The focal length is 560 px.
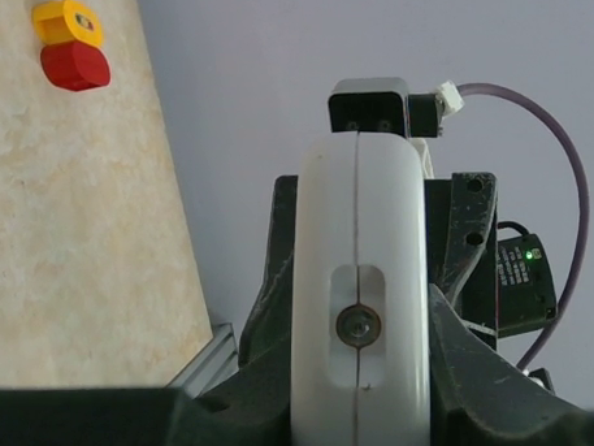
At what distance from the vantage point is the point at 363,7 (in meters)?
0.780

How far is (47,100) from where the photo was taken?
55.2cm

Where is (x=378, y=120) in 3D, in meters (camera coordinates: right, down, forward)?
(0.045, -0.055, 0.300)

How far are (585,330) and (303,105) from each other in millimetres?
536

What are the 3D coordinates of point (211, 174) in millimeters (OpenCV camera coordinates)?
(-123, -71, 855)

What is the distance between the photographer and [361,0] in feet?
2.557

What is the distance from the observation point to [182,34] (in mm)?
832

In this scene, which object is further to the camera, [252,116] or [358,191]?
[252,116]

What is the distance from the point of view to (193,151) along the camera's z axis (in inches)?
33.62

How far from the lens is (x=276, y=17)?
31.69 inches

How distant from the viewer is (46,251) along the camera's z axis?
513mm

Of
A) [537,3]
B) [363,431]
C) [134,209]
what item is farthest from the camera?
[537,3]

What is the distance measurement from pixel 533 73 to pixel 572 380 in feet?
1.522

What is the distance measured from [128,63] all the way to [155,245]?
22.7 cm

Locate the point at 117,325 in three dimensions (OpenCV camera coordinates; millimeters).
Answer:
(-178, 104, 599)

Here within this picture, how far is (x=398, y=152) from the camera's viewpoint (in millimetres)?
74

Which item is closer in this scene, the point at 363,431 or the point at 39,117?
the point at 363,431

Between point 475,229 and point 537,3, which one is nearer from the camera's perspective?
point 475,229

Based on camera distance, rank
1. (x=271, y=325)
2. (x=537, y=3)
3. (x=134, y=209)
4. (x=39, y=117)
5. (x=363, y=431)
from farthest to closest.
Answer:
(x=537, y=3) > (x=134, y=209) > (x=39, y=117) > (x=271, y=325) > (x=363, y=431)

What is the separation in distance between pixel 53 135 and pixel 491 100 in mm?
549

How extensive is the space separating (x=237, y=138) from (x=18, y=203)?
391mm

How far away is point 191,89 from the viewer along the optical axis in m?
0.841

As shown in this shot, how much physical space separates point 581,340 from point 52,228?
2.340ft
